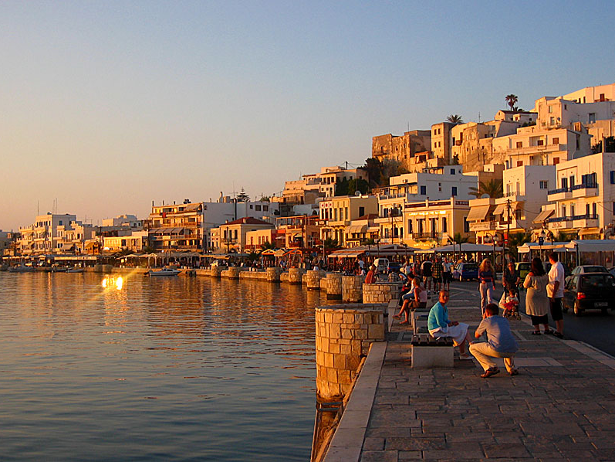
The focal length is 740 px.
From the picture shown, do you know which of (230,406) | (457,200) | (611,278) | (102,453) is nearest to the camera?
(102,453)

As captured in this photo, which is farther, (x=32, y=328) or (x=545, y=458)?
(x=32, y=328)

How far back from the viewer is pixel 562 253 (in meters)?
45.8

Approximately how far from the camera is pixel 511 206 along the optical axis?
215 ft

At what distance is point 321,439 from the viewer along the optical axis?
12.2 meters

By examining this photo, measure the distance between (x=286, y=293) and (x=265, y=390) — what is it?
38.6 meters

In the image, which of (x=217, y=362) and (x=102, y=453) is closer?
(x=102, y=453)

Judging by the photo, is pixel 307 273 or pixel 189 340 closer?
pixel 189 340

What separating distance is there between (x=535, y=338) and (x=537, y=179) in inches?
2144

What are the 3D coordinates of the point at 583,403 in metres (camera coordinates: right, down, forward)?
(3.43, 2.14, 9.27)

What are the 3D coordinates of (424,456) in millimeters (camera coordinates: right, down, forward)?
(1114, 2145, 7082)

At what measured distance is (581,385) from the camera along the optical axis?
10506 mm

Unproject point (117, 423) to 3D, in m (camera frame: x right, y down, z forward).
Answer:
(-3.89, 3.94, 15.24)

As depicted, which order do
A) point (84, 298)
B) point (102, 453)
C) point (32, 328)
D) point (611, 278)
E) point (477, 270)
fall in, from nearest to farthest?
point (102, 453) < point (611, 278) < point (32, 328) < point (477, 270) < point (84, 298)

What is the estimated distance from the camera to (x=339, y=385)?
47.6 ft

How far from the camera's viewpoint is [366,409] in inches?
358

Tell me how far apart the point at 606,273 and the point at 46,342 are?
20389mm

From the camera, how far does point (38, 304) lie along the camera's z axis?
5181cm

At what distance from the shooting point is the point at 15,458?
43.1 feet

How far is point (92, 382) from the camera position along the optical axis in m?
19.7

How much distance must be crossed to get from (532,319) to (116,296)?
48.6m

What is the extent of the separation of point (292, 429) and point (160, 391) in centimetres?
512

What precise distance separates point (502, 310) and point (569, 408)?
13.7 metres
